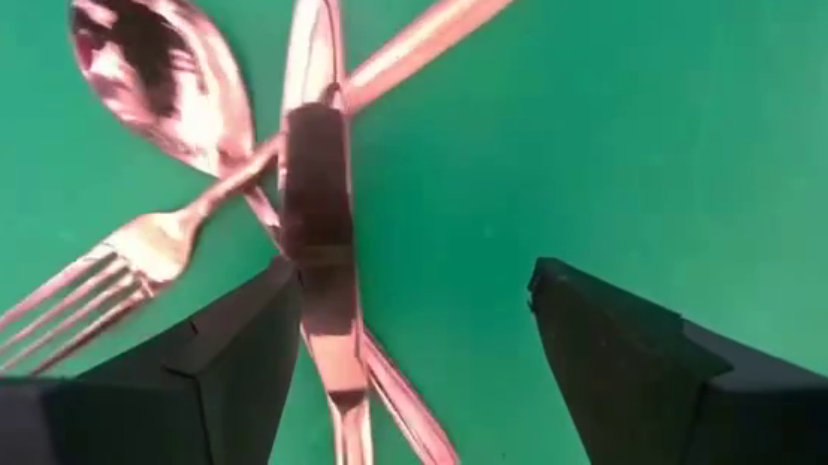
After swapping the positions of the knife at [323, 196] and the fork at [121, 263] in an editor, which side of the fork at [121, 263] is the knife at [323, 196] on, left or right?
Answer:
Left
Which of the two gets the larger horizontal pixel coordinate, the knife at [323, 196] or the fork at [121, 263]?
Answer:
The knife
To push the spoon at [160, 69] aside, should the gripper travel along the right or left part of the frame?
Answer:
Left
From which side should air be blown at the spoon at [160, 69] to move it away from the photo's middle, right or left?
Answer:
Right
